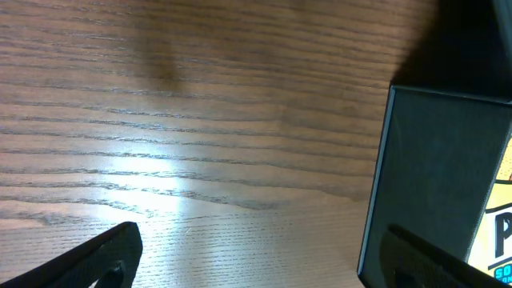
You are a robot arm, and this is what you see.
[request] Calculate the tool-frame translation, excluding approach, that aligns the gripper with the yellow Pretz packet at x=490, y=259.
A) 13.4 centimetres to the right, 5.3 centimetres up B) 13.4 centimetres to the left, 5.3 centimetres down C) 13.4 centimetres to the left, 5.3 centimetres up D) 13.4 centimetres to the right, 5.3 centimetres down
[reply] D
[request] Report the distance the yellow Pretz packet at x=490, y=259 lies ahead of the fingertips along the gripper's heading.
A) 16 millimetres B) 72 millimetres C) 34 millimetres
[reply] C
